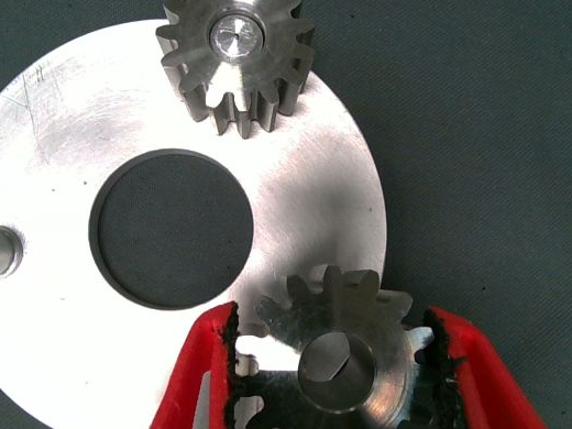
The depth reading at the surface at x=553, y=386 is 0.139 metres.
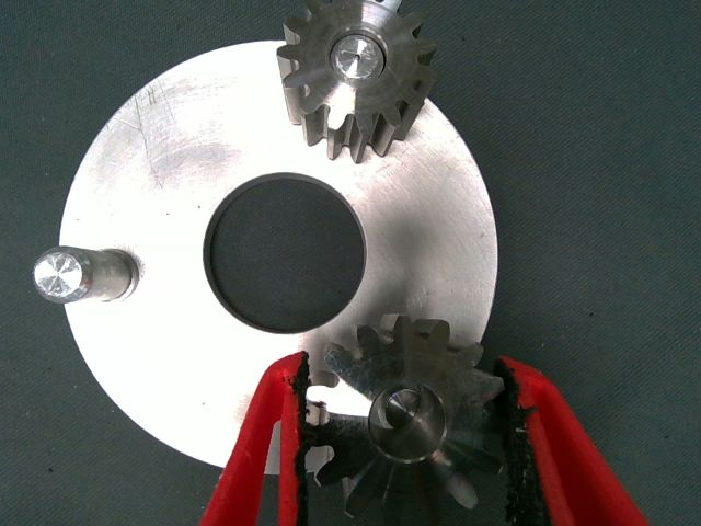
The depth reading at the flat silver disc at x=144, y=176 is 0.128 metres.
